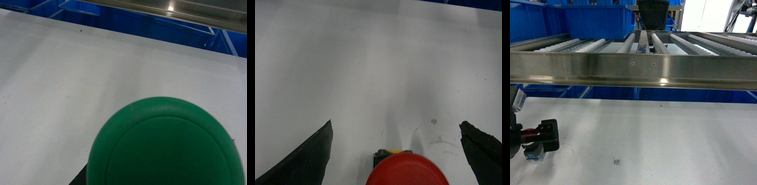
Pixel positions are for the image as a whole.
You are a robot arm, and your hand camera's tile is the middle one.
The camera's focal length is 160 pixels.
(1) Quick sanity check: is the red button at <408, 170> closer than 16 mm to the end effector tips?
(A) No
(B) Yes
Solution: (A)
